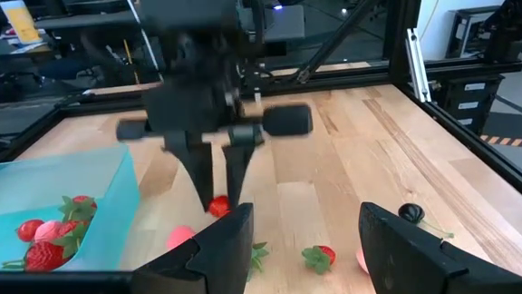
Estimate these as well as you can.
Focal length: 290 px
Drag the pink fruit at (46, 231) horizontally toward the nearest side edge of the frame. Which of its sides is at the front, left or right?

Left.

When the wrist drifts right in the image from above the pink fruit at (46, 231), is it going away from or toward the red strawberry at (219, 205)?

Toward.

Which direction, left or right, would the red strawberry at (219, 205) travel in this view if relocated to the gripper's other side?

Right.

